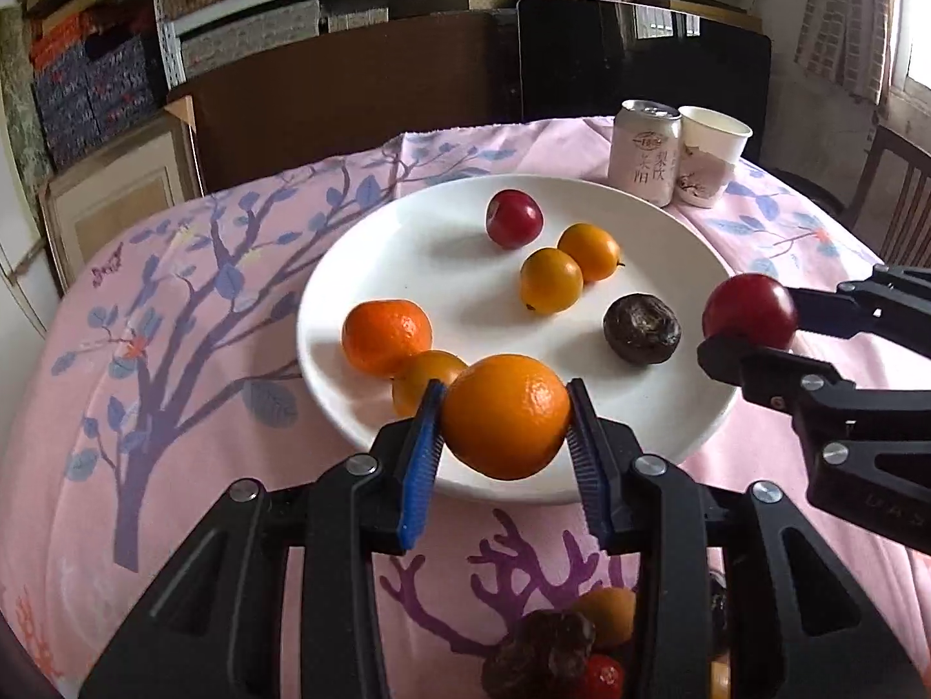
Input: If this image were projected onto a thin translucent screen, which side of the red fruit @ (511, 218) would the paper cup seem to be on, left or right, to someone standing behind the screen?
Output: left
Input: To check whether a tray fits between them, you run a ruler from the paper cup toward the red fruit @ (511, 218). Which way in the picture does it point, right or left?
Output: left
